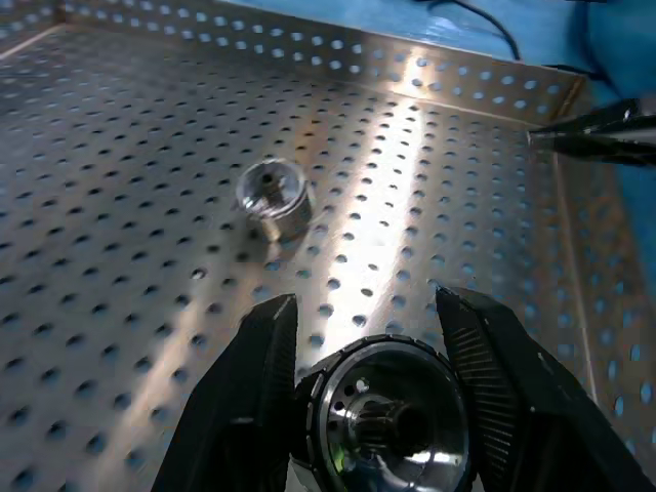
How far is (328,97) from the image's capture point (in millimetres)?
283

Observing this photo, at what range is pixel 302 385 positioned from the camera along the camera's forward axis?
88 mm

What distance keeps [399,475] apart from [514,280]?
15.1 cm

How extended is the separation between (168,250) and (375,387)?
0.146m

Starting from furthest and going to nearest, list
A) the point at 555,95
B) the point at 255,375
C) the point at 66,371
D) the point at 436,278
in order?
1. the point at 555,95
2. the point at 436,278
3. the point at 66,371
4. the point at 255,375

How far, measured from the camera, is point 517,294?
19.5 centimetres

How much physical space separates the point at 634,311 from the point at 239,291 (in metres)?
0.173

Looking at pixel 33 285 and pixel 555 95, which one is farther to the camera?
pixel 555 95

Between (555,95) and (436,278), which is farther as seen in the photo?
(555,95)

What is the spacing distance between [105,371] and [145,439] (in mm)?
33

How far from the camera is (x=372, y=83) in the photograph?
0.292 meters

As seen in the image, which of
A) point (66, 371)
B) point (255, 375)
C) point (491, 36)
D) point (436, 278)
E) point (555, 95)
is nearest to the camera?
point (255, 375)

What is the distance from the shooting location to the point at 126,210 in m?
0.211

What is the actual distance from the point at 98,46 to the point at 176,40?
6.1cm

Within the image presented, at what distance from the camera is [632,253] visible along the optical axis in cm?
18.2

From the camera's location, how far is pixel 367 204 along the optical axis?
0.221m

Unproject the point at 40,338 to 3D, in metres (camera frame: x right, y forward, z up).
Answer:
(-0.121, 0.166, -0.038)

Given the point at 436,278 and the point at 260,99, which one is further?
the point at 260,99

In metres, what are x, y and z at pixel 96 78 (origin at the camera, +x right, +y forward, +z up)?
(-0.166, 0.283, 0.123)

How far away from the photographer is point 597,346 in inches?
7.01

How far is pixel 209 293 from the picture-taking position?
7.25 inches

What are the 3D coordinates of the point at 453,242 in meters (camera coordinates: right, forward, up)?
(0.065, 0.210, 0.004)

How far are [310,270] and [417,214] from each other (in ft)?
0.234
